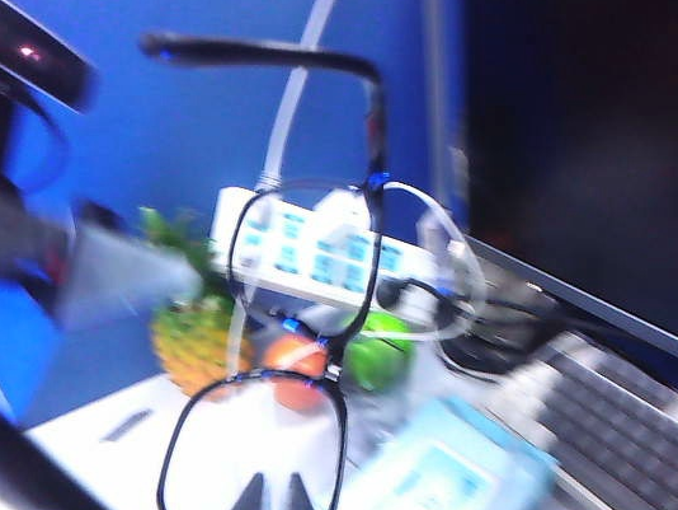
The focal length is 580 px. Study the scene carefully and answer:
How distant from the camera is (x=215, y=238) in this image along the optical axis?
1.976ft

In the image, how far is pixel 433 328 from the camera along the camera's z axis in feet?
2.26

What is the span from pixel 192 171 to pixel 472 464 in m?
0.39

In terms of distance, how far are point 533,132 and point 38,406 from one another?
0.57 meters

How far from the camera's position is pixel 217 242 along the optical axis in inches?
23.57

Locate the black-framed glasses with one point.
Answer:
(297,258)

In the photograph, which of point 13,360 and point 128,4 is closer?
point 128,4

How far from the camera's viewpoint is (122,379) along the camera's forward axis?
0.67m

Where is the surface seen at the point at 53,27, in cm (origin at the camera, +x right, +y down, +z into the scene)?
(-24.5, -19.5, 49.5)

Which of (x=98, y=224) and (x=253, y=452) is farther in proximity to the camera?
(x=253, y=452)

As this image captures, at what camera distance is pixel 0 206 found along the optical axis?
0.18m

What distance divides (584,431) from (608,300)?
0.14m

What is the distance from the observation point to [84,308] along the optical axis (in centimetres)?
25.5

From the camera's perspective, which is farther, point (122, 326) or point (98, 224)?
point (122, 326)

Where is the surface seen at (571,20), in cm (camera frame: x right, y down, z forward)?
(14.3, -14.3, 35.8)

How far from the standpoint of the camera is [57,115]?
52.2 cm

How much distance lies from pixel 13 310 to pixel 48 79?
15.99 inches

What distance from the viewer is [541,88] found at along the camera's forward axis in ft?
1.31
